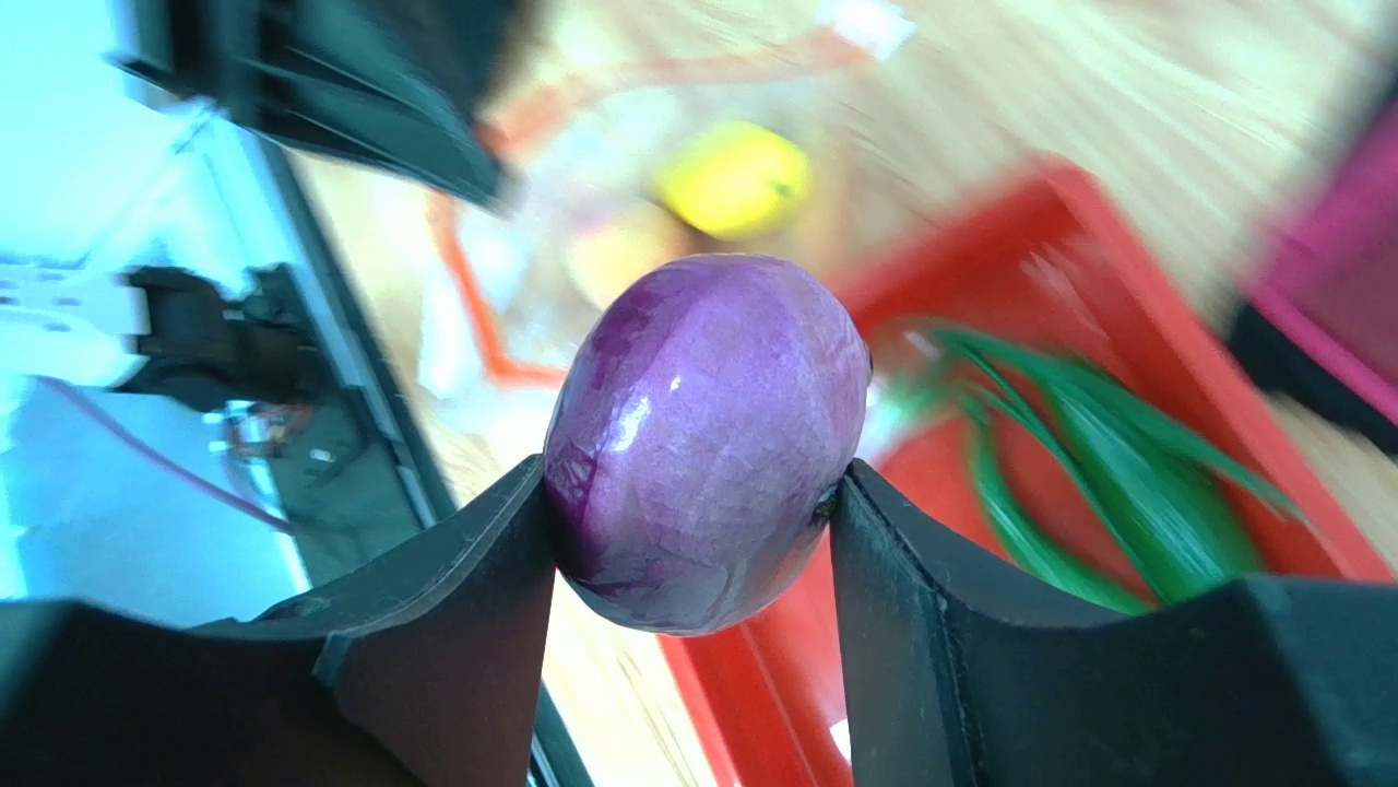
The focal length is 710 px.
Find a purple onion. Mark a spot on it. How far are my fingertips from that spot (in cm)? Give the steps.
Where the fingertips would meet: at (686, 472), depth ≈ 14.9 cm
Purple onion: at (706, 424), depth ≈ 11.6 cm
Forward = object depth − fingertip depth = 11.6 − 14.9 = -3.3 cm
Right of the fingertips ≈ 0.3 cm
Down from the fingertips ≈ -1.2 cm
Distance = √(forward² + right² + down²) = √((-3.3)² + 0.3² + (-1.2)²) = 3.5 cm
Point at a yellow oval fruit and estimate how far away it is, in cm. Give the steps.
Pixel: (735, 184)
Edges: (689, 224), (786, 139)
Span in pixels = √((786 − 689)² + (224 − 139)²) = 129 px
Real span ≈ 7.4 cm
Depth = focal length × real span ÷ span in pixels = 710 × 7.4 ÷ 129 = 40.7 cm
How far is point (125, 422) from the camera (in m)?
0.684
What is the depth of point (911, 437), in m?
0.403
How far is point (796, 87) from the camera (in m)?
0.462
